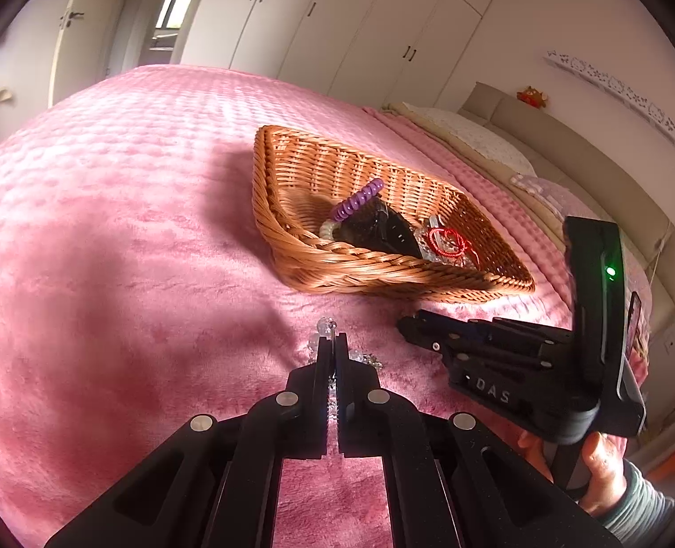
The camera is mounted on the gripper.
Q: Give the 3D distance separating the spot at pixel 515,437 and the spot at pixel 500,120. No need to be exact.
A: Approx. 1.86 m
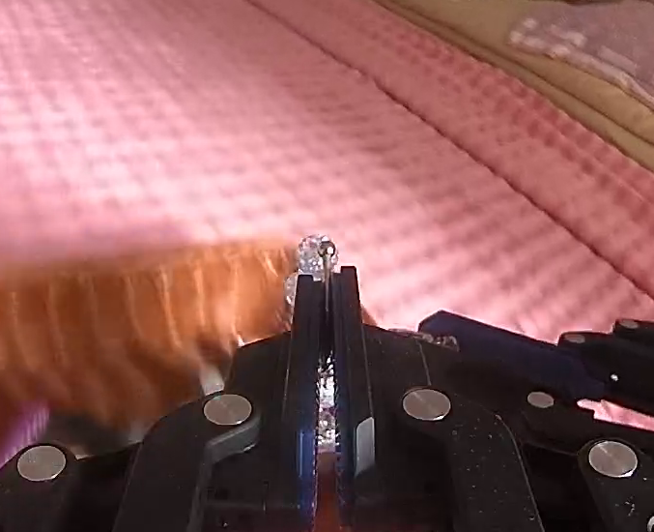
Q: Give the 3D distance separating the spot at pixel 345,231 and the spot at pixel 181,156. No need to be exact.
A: Approx. 0.17 m
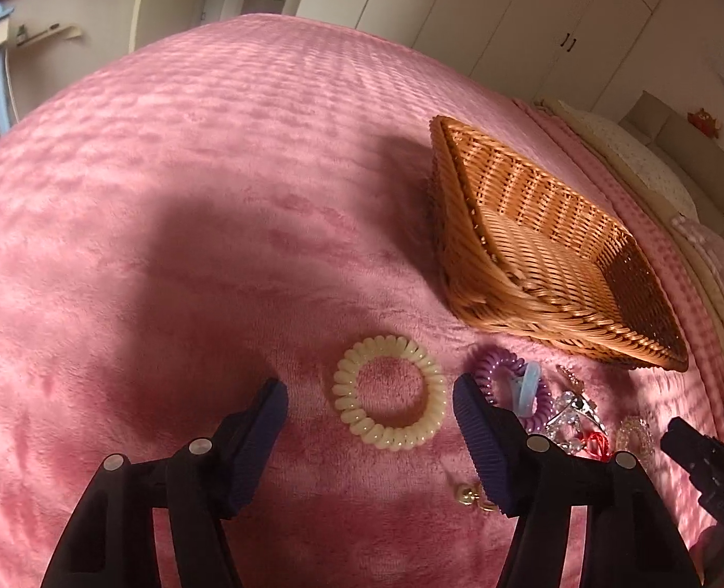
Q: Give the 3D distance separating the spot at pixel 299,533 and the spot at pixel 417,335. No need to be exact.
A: Approx. 0.11 m
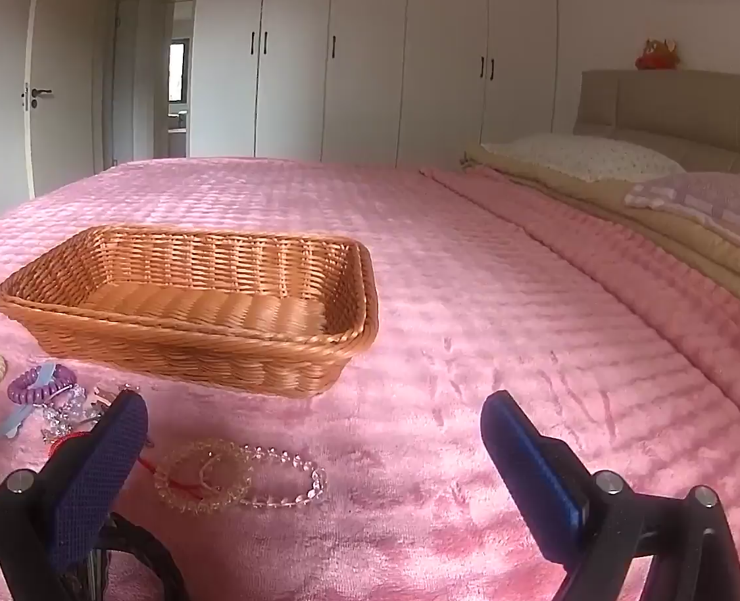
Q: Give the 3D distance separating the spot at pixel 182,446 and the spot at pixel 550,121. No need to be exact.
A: Approx. 2.58 m
